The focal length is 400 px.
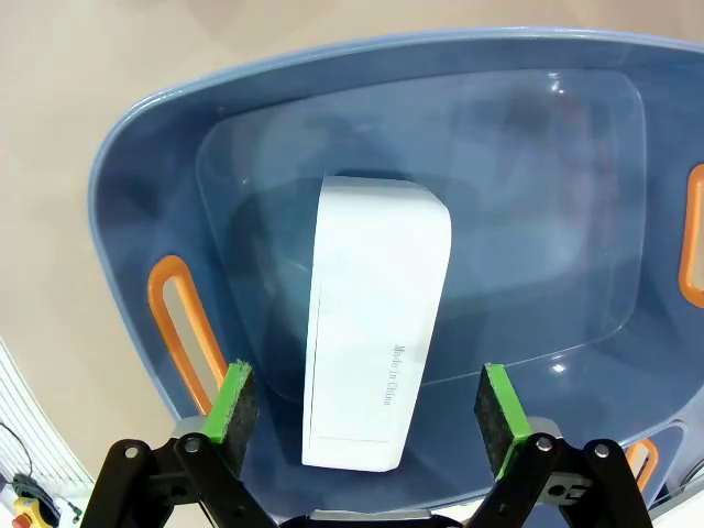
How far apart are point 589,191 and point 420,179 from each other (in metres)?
0.103

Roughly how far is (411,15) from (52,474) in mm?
873

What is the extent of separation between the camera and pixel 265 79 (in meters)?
0.111

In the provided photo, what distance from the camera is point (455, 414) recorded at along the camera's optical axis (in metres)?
0.222

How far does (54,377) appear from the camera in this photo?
10.04 inches

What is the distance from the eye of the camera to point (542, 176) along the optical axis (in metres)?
0.198

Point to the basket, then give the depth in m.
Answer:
[133,154], 0.121 m

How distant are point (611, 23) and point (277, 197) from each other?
0.227 meters

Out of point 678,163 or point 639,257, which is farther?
point 639,257

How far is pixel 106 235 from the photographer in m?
0.115

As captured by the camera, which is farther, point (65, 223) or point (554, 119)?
point (65, 223)

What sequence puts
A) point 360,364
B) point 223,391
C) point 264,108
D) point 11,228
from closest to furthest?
point 223,391 < point 360,364 < point 264,108 < point 11,228

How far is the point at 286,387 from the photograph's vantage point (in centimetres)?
24.4

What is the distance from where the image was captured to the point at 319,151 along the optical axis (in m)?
0.191

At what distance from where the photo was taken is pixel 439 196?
7.98 inches

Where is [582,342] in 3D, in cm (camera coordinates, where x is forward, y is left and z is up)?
(24.3, -16.0, -5.0)

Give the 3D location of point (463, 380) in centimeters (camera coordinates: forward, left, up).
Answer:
(24.7, -7.2, -7.1)

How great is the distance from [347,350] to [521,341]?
0.146 meters
